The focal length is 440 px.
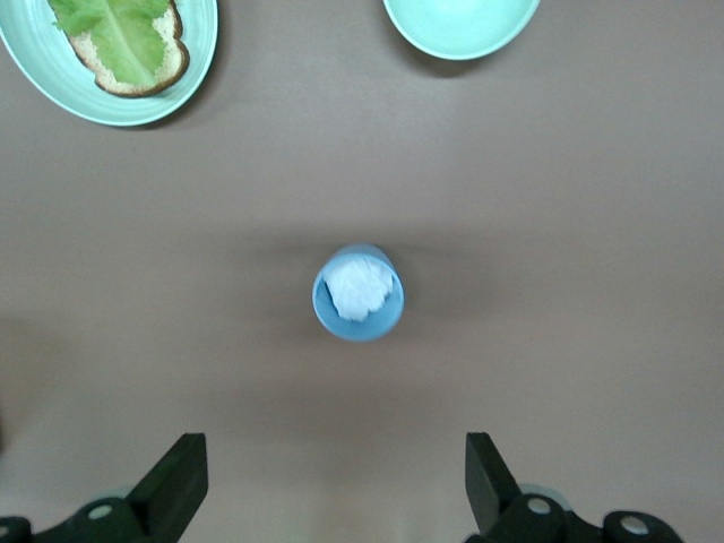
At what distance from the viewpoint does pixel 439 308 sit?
49.2cm

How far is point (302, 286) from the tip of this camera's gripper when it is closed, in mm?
331

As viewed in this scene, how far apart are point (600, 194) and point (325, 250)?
29.5 centimetres

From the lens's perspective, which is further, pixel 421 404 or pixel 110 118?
pixel 421 404

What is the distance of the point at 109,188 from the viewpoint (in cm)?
45.5

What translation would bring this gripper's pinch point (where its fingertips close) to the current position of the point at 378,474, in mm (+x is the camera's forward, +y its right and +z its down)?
(391, 27, 189)

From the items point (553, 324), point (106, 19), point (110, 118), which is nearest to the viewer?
point (106, 19)

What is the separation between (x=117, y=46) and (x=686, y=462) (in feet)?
2.552

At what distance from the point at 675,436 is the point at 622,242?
0.871 ft

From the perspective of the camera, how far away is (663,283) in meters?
0.482

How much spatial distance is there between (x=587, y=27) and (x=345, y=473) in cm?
55.9

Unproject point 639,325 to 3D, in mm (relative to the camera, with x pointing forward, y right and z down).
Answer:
(496, 313, 56)

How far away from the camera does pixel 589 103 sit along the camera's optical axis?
430 mm

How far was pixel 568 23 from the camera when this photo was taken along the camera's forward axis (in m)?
0.410

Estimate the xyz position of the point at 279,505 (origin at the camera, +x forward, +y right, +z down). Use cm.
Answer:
(57.0, -11.2, 29.9)

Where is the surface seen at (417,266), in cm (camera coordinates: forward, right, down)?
(47.8, 5.7, -1.1)

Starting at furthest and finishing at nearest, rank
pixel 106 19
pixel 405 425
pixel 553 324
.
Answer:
1. pixel 405 425
2. pixel 553 324
3. pixel 106 19

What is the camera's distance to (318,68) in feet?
1.385

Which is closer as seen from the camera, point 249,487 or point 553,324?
point 553,324

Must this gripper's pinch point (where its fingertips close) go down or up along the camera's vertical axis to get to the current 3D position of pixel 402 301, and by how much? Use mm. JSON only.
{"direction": "up", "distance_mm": 39}

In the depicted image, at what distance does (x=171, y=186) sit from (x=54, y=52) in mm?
155

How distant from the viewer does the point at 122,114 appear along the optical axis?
42.1 cm

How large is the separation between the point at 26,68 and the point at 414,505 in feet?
2.104

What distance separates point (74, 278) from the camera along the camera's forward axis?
483mm

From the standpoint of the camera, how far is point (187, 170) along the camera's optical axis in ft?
1.476

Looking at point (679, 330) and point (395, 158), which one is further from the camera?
point (679, 330)

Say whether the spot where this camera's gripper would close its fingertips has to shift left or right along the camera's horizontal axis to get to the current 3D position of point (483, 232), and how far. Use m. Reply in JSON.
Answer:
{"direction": "right", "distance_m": 0.136}
